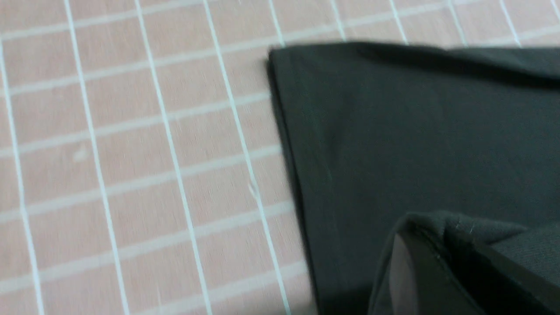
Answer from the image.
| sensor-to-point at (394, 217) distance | 27.2 cm |
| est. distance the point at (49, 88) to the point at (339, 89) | 19.8 cm |
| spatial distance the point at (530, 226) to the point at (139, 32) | 31.0 cm |
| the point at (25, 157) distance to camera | 25.2 cm |
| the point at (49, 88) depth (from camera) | 26.3 cm |
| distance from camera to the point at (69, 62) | 26.9 cm |
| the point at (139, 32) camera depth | 28.0 cm |
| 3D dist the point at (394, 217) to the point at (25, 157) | 24.5 cm |
